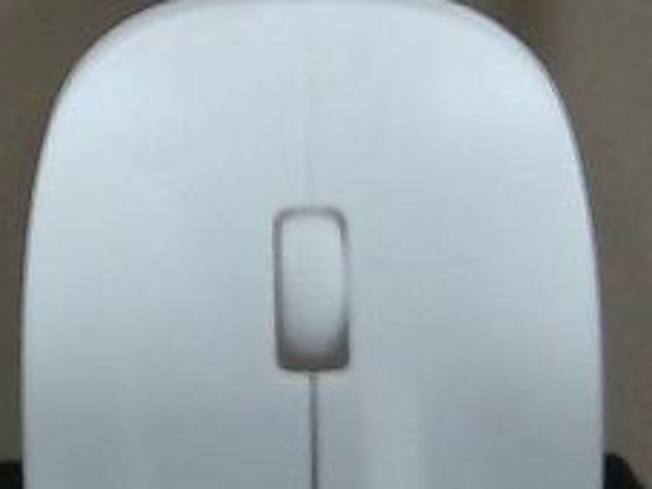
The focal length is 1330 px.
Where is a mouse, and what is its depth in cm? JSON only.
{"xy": [313, 318], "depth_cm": 12.9}
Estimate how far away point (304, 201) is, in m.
0.128
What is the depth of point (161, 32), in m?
0.130
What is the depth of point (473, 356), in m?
0.130
